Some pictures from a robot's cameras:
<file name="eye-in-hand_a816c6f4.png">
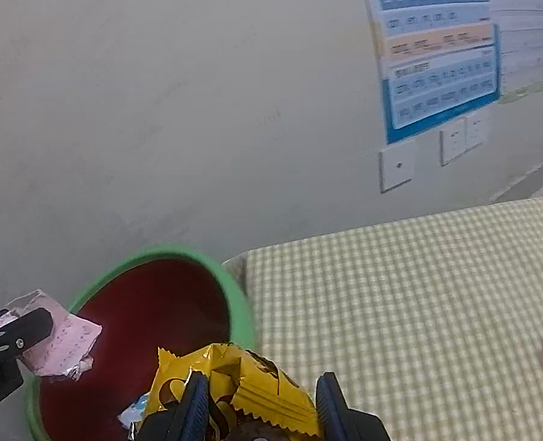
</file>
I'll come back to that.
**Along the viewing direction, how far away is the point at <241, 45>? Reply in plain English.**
It's roughly 45.7 cm from the lens.

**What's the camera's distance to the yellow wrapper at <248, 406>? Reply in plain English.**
About 9.4 cm.

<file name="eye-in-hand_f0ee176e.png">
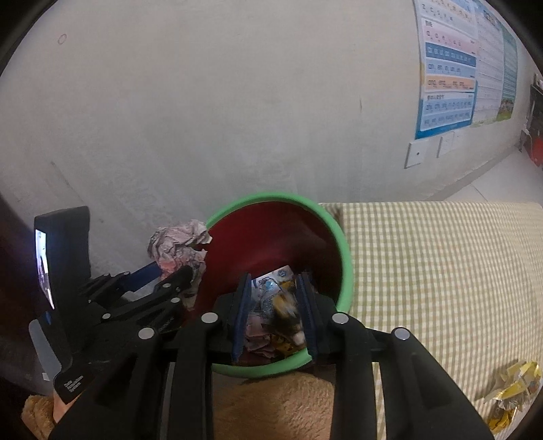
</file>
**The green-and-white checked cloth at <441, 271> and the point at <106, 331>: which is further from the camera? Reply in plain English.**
I'd go with the green-and-white checked cloth at <441, 271>.

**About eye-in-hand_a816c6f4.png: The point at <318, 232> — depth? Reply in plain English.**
Roughly 68.0 cm from the viewpoint.

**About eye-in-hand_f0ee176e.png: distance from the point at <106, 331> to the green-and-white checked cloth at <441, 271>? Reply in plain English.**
approx 33.8 cm

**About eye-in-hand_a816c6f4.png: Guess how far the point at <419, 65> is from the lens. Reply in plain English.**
Around 60.7 cm.

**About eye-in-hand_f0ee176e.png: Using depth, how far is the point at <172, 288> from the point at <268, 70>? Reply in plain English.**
About 32.7 cm.

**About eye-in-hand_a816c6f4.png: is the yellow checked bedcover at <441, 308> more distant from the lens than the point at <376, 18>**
No.

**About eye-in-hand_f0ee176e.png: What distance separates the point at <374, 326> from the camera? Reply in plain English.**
It's about 19.0 cm away.

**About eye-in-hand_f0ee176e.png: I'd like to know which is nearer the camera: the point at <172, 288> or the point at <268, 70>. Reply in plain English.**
The point at <172, 288> is in front.

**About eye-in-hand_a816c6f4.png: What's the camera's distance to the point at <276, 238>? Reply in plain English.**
Its depth is about 63.9 cm.

